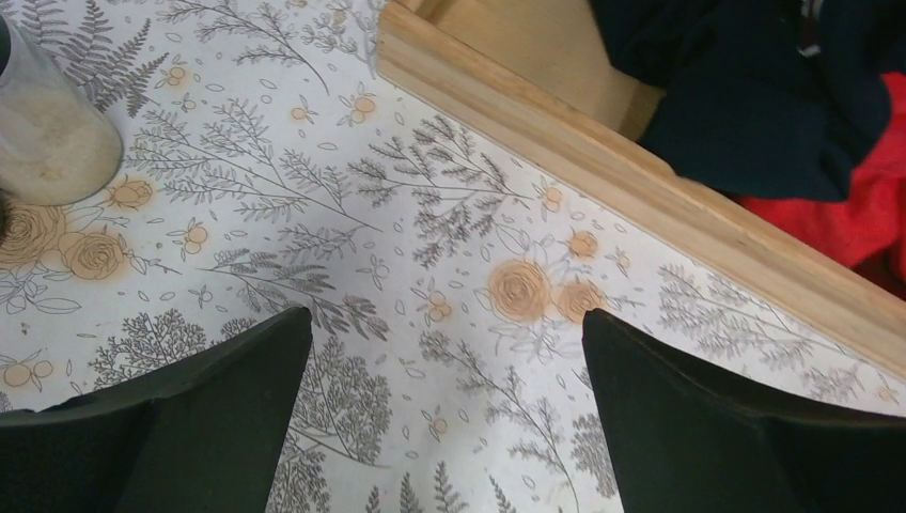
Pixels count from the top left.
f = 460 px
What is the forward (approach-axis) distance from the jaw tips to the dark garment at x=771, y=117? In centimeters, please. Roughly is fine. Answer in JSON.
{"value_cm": 14}
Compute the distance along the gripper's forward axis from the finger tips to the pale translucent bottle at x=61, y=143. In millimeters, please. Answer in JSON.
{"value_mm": 104}
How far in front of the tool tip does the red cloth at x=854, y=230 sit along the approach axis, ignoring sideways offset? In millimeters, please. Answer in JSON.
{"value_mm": 128}
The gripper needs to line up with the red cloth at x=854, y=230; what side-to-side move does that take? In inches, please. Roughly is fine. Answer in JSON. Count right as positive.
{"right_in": 10}
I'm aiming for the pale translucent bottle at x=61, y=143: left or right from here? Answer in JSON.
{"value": "left"}
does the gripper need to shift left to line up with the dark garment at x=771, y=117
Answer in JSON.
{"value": false}
